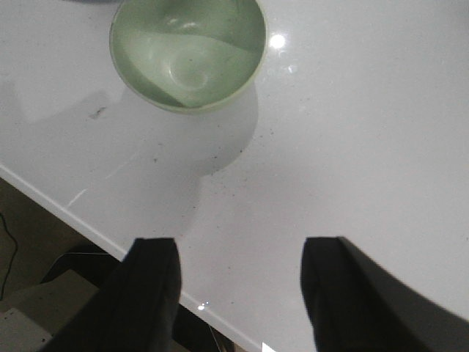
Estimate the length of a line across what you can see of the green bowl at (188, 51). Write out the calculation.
True size ≈ 12.5 cm
Edges: (111, 55), (261, 55)
Apparent size = 261 − 111 = 150 px
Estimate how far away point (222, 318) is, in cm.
31.4
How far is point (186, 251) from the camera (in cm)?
32.7
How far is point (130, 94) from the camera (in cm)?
36.3
